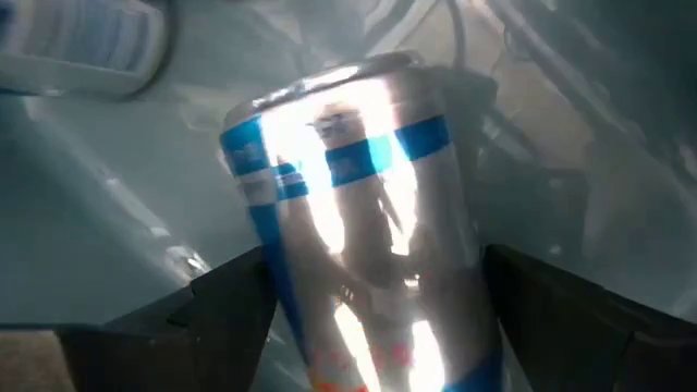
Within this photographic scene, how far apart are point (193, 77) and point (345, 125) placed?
6.3cm

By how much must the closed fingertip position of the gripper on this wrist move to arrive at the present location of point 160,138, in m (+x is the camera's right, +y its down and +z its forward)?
(-0.073, -0.039, 0.005)

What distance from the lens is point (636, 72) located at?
0.091 metres

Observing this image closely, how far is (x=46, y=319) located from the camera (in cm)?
9.2

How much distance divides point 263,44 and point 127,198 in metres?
0.071

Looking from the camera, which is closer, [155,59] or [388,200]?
[388,200]

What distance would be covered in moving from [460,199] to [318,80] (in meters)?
0.044

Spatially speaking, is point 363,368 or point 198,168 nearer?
point 363,368

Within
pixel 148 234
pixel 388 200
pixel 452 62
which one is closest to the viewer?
pixel 388 200

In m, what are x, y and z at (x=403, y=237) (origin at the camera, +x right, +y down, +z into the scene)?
(0.011, 0.008, 0.078)

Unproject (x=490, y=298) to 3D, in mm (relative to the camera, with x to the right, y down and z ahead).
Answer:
(37, 26, 94)

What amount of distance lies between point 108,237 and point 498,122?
13.0 cm

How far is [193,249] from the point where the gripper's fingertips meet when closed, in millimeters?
68

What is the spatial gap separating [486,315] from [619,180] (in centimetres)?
5.6

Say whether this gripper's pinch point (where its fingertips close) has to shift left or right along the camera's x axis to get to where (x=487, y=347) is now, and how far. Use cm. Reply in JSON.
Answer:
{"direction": "right", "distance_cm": 2.3}

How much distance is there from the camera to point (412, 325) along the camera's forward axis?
0.079m

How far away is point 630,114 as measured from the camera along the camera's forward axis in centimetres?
9.5

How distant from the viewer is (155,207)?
12.1 centimetres

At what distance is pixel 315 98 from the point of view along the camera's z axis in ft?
0.237

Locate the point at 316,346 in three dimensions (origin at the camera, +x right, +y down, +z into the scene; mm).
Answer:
(-9, 35, 84)

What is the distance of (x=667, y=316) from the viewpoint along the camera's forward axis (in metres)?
0.063

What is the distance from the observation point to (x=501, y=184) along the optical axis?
106 mm

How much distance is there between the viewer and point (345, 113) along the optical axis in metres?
0.072

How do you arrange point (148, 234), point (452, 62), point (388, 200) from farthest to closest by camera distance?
1. point (148, 234)
2. point (452, 62)
3. point (388, 200)

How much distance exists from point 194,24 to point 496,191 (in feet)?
0.338

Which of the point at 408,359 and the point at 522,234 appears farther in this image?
the point at 522,234

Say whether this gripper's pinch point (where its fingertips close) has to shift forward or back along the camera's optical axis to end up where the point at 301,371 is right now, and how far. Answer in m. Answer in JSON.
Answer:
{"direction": "forward", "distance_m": 0.024}
